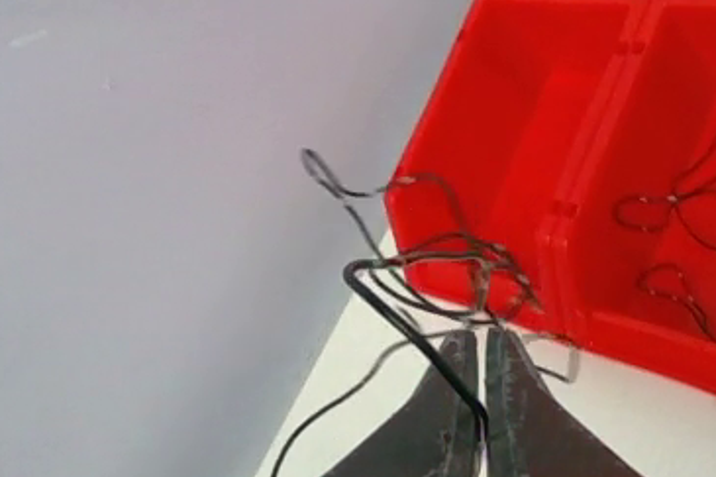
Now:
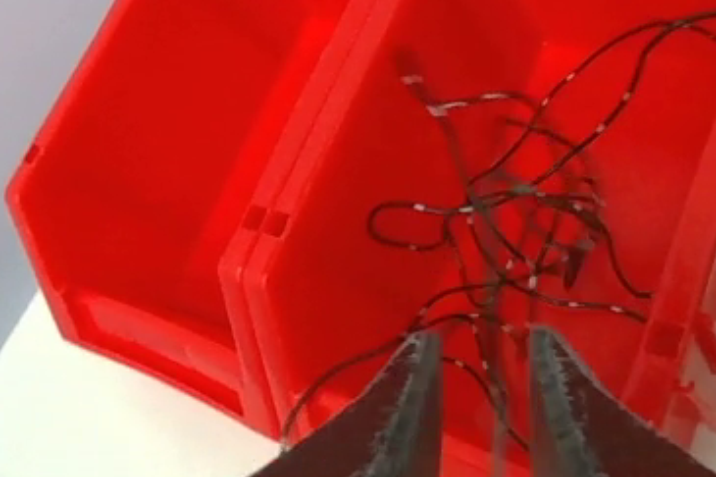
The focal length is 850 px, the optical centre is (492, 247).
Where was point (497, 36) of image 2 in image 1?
[690, 87]
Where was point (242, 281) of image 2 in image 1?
[550, 244]
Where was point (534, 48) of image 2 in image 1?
[713, 91]
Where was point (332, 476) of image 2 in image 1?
on the gripper
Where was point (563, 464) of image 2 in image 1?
on the gripper
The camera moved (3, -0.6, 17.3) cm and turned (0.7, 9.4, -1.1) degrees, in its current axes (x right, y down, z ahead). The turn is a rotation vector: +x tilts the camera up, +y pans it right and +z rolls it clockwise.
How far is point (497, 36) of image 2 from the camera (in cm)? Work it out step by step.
In image 1: (690, 87)
Lens distortion: small
Without the rotation = (690, 87) rotated by (-0.7, -9.4, 1.1) degrees = (550, 104)
Disparity in y = 104 - 36 = 68 px
Pixels from centre = 104 - 247 = -143 px
Depth = (focal length * move down - pixels from centre * move ahead) / disparity = (850 * (-0.6) - (-143) * 17.3) / 68 = (-510 - (-2473.9)) / 68 = 1963.9 / 68 = 28.9 cm
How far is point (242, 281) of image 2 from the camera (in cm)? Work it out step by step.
In image 1: (550, 244)
Lens distortion: small
Without the rotation = (550, 244) rotated by (-0.7, -9.4, 1.1) degrees = (410, 254)
Disparity in x = 410 - 242 = 168 px
Pixels from centre = 410 - 492 = -82 px
Depth = (focal length * move right - pixels from centre * move ahead) / disparity = (850 * 3 - (-82) * 17.3) / 168 = (2550 - (-1418.6)) / 168 = 3968.6 / 168 = 23.6 cm
